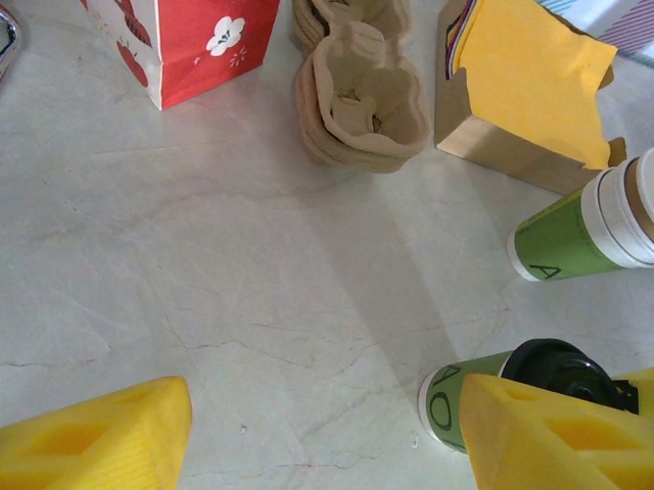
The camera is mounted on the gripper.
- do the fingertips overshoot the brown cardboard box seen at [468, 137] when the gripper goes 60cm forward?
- yes
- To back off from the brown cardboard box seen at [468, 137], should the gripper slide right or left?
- left
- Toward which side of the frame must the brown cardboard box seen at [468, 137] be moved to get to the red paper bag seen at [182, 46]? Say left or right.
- left
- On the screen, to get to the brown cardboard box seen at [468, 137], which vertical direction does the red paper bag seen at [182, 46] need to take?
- down
